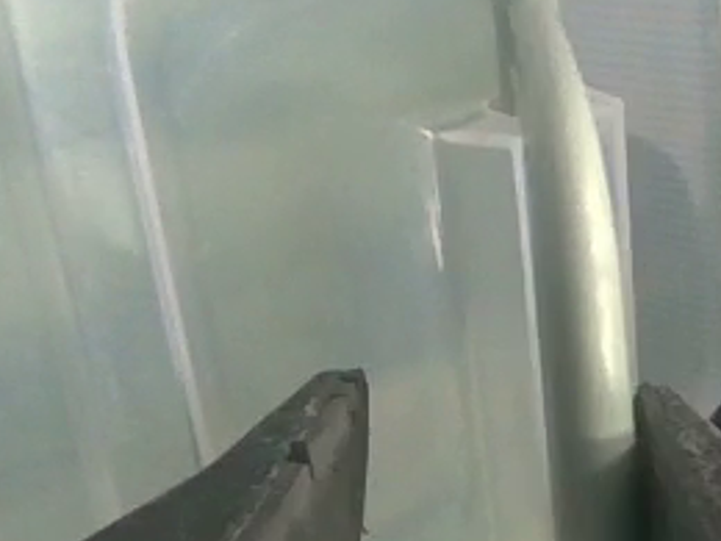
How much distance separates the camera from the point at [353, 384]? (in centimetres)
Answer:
Roughly 14.2 centimetres
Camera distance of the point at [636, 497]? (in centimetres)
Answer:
Roughly 13.1 centimetres
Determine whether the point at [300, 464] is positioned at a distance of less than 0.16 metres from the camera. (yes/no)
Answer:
Yes
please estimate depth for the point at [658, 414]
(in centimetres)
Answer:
Roughly 12.5 centimetres
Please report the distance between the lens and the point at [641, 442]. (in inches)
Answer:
Roughly 5.0 inches
